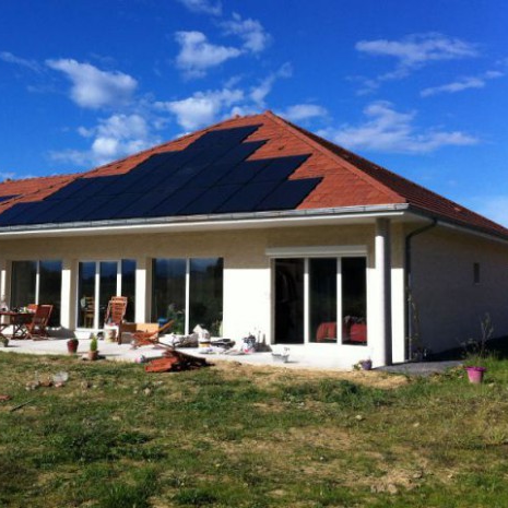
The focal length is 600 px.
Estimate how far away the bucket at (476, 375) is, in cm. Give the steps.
Endpoints: (465, 370), (485, 370)
Real size: about 29.6 cm
Size in the image = 485 - 465 = 20 px
Distance from the camera = focal length * real size / size in the image = 600 * 29.6 / 20 = 888.0 cm
